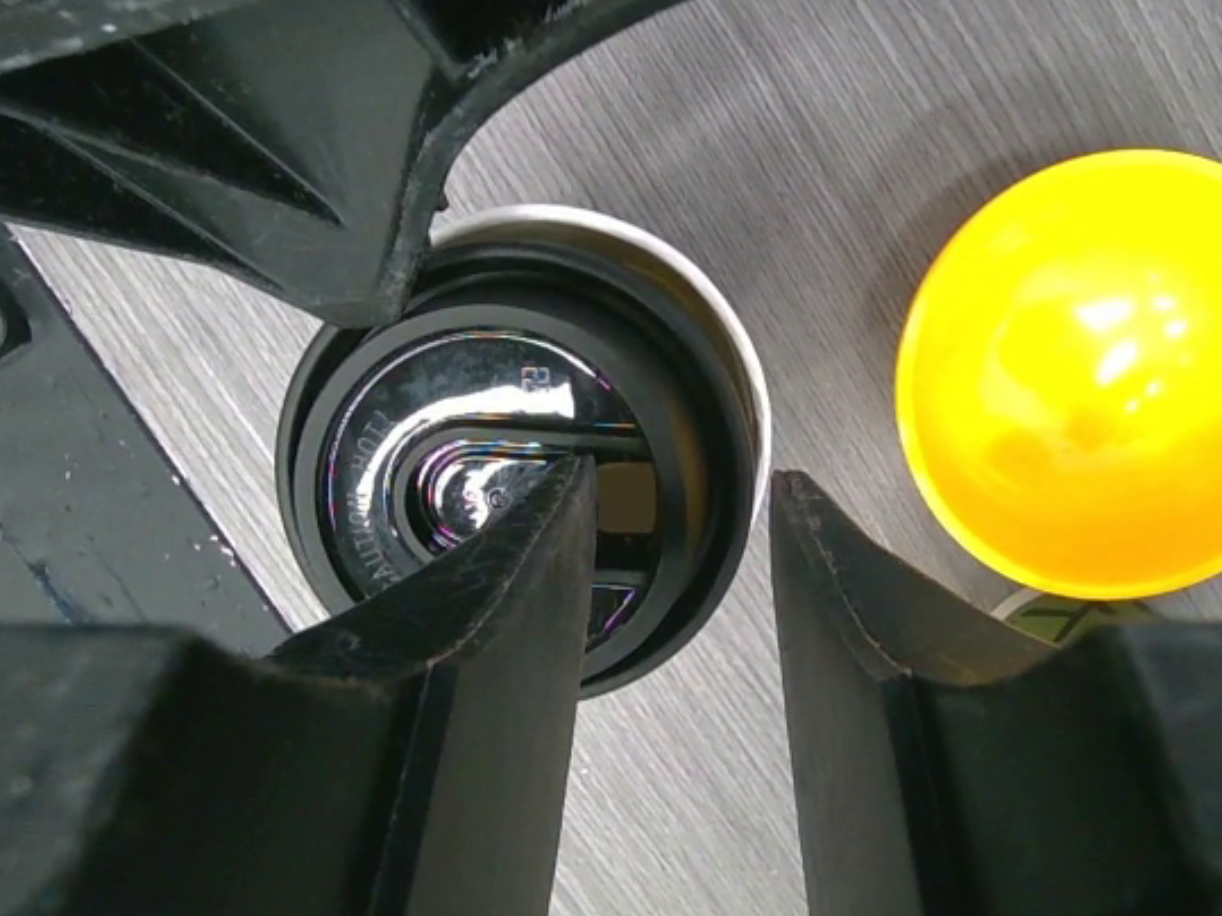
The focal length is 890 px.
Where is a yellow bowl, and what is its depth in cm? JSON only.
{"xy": [1127, 354], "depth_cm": 25.0}
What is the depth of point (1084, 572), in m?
0.23
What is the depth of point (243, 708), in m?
0.04
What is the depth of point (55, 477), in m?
0.29
